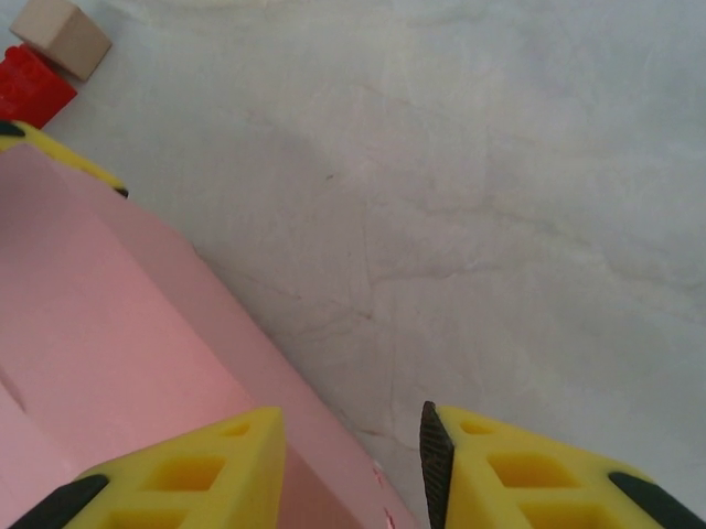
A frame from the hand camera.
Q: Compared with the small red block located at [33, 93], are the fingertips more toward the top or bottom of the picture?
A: bottom
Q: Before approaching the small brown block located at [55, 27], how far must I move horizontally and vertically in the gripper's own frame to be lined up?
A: left by 16.0 centimetres, then up by 8.6 centimetres
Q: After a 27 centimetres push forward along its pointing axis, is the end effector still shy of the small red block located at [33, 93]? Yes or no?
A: no
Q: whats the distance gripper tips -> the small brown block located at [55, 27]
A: 26.8 centimetres
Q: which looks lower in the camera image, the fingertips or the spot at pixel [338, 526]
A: the spot at pixel [338, 526]
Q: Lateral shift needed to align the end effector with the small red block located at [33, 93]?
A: left by 17.8 centimetres
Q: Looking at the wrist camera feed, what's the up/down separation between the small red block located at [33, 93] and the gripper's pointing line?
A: up by 5.3 centimetres
